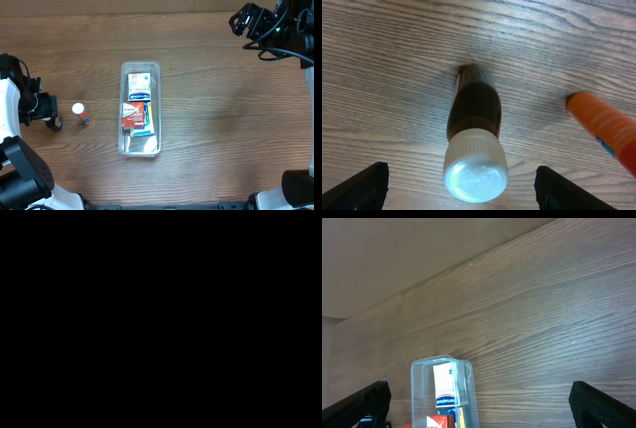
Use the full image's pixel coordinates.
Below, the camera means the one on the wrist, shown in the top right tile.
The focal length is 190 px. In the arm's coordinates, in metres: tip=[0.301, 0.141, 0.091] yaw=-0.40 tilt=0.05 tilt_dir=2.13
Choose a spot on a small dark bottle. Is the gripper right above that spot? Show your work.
Small dark bottle: at (474, 111)
Where the gripper would land: (459, 172)
Offset right in the picture: about 0.006 m
Offset up in the picture: about 0.023 m
Picture right, in the arm's axes = (cos(yaw), sin(yaw)) = (cos(-0.40), sin(-0.40)) = (0.921, -0.389)
Picture up, in the arm's axes = (-sin(yaw), cos(yaw)) = (0.389, 0.921)
Move = offset right * picture right + offset up * picture up = 0.006 * (0.921, -0.389) + 0.023 * (0.389, 0.921) = (0.014, 0.019) m
New position = tip + move = (0.301, 0.141) + (0.014, 0.019) = (0.315, 0.160) m
Length of the move = sqrt(0.014^2 + 0.019^2) = 0.024 m
Lined up (within 0.02 m)? 0.024 >= 0.02, so no
